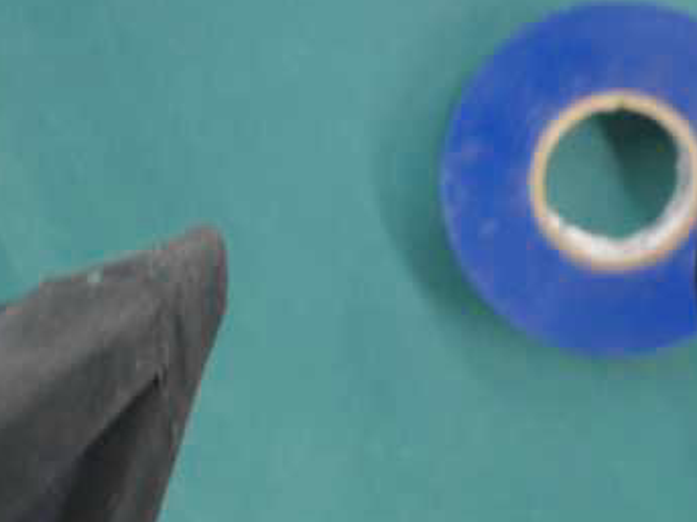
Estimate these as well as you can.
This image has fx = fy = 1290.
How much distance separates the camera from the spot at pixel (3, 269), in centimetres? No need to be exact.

30 cm

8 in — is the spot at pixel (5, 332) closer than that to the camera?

yes

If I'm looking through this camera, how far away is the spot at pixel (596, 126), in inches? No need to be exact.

11 in

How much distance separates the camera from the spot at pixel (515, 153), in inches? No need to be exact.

11 in

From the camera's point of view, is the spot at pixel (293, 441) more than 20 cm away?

yes

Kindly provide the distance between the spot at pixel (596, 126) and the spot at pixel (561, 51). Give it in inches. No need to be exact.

1 in

